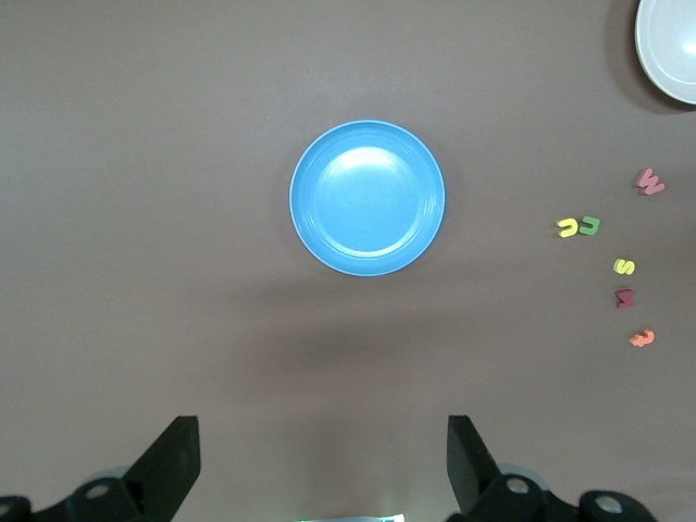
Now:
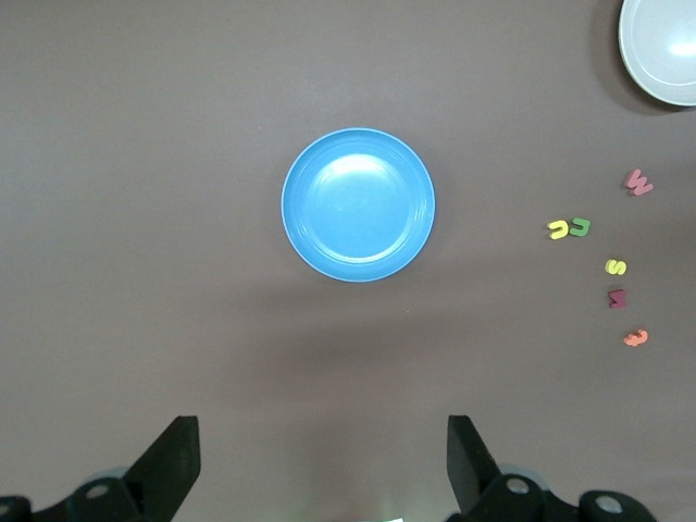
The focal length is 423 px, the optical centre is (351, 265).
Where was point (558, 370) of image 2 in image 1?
[563, 369]
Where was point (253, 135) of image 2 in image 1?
[263, 125]
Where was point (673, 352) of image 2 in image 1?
[679, 354]
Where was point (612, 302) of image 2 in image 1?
[620, 302]
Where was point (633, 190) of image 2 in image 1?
[644, 190]
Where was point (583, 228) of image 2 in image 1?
[593, 227]
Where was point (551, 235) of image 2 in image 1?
[561, 233]
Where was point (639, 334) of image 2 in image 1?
[646, 334]
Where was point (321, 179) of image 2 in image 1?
[330, 172]
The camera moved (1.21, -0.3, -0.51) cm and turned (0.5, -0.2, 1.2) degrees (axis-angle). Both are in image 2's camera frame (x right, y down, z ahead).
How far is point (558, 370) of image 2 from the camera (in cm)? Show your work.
In image 1: (563, 369)
Lens distortion: small
Without the rotation = (563, 369) rotated by (-0.5, 0.2, -1.2) degrees = (567, 369)
Parallax in x = 567 - 558 = 9 px, too small to triangulate
Depth ≈ 61.4 cm
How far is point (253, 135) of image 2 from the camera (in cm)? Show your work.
In image 1: (263, 125)
Lens distortion: small
Without the rotation = (263, 125) rotated by (-0.5, 0.2, -1.2) degrees = (262, 131)
Parallax in x = 262 - 253 = 9 px, too small to triangulate
Depth ≈ 54.7 cm
